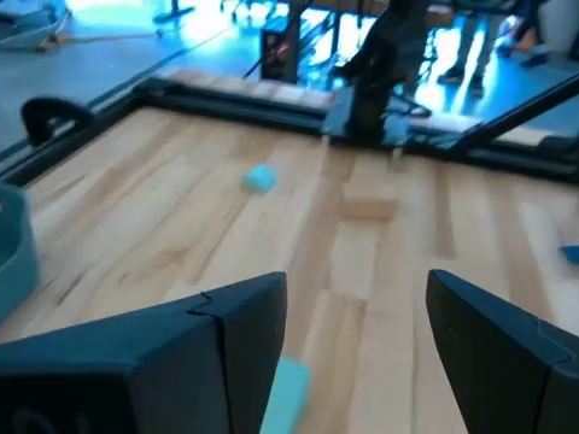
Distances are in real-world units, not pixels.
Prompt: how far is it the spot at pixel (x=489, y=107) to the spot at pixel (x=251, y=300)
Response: 332 cm

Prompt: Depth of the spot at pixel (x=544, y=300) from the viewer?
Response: 37 cm

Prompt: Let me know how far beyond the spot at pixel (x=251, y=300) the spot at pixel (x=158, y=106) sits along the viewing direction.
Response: 57 cm

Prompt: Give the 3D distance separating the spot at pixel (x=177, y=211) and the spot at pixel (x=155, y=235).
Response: 4 cm

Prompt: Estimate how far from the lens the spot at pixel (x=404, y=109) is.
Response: 60 cm

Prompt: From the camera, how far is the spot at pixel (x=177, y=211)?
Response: 45 cm

